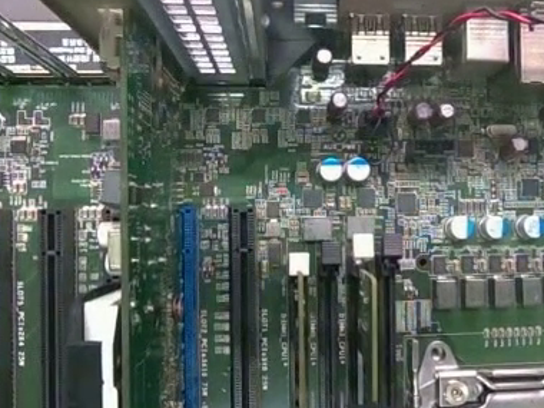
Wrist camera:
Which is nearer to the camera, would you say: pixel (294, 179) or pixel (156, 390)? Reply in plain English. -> Pixel (156, 390), it seems.
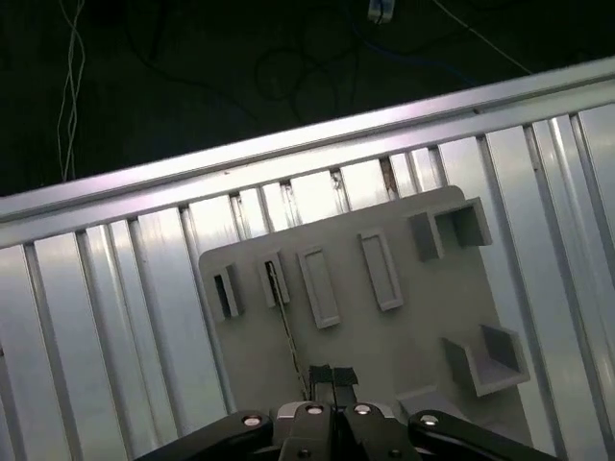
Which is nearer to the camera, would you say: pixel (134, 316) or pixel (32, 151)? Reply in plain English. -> Pixel (134, 316), it seems.
